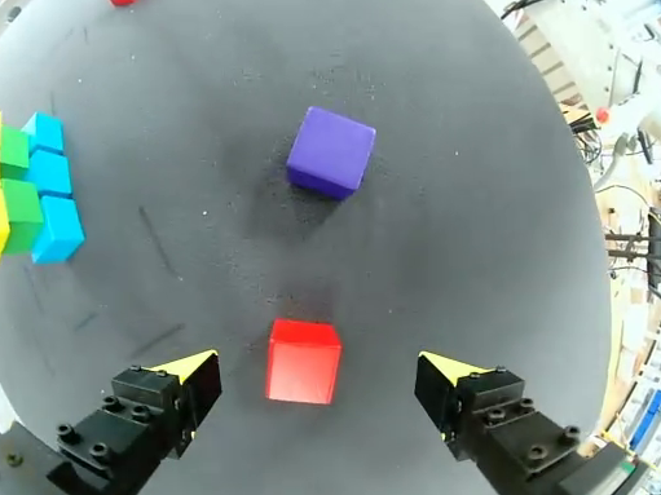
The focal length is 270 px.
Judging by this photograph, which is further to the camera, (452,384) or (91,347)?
(91,347)

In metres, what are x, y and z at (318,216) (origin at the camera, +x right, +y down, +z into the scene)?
(-0.006, -0.015, 0.134)

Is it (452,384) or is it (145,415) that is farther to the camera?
(452,384)

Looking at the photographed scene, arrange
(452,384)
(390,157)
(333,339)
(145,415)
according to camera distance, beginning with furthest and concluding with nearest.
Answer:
(390,157) > (333,339) > (452,384) > (145,415)

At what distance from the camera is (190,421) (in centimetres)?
6.8

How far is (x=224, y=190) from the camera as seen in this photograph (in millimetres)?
128

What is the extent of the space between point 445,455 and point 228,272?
206 millimetres

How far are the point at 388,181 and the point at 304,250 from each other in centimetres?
5.6

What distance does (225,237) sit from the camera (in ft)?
0.423

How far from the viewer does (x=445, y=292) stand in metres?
0.144

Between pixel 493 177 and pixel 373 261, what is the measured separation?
0.316 feet

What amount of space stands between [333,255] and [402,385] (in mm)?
89

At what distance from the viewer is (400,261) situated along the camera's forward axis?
0.459 feet

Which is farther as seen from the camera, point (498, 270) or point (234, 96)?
point (498, 270)

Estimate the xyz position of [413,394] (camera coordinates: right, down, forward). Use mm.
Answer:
(52, 90, 144)

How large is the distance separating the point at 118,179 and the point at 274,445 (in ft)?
0.618

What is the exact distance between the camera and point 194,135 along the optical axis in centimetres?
12.5

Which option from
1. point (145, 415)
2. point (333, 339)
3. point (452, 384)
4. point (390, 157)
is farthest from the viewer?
point (390, 157)

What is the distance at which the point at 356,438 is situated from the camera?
5.55 inches

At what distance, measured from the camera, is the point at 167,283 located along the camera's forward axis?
0.126 m

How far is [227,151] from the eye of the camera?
0.127 meters

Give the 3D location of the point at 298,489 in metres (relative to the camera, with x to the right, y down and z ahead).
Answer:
(-0.021, 0.175, 0.138)

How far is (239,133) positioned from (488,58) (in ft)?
0.624
